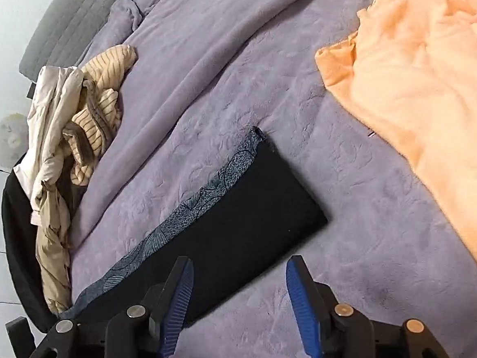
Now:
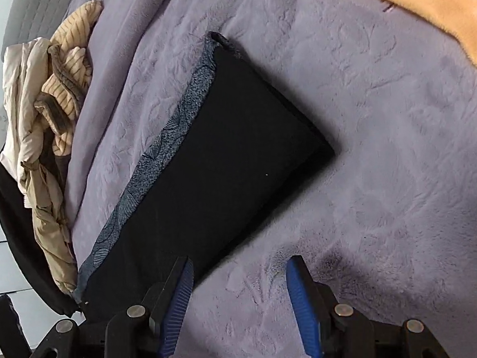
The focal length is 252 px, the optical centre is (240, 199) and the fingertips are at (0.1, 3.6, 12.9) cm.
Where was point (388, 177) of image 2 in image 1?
[357, 235]
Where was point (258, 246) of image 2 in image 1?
[273, 276]
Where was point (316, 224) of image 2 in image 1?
[314, 261]
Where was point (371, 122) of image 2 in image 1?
[351, 204]
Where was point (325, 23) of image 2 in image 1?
[332, 140]
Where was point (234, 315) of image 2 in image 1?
[249, 325]
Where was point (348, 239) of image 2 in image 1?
[333, 269]
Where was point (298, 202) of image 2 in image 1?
[302, 249]
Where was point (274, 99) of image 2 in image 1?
[294, 183]
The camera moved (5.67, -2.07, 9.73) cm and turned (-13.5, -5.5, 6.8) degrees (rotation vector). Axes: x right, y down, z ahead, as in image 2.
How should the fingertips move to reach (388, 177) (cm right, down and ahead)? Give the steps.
Match in image 1: (357, 235)
Lens distortion: too large to triangulate
Depth ≈ 11.6 cm
Right of the camera ≈ 7.8 cm
Down from the camera ≈ -1.2 cm
From the fingertips = (right, down, depth) - fingertips = (7.8, -1.2, 11.6) - (0.1, 3.6, 12.9) = (7.7, -4.8, -1.3) cm
Between the fingers? no
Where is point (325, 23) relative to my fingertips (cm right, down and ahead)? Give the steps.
Match in image 1: (332, 140)
Lens distortion: too large to triangulate
Depth ≈ 13.0 cm
Right of the camera ≈ 5.6 cm
Down from the camera ≈ -11.8 cm
From the fingertips = (right, down, depth) - fingertips = (5.6, -11.8, 13.0) - (0.1, 3.6, 12.9) = (5.5, -15.4, 0.1) cm
Between the fingers? no
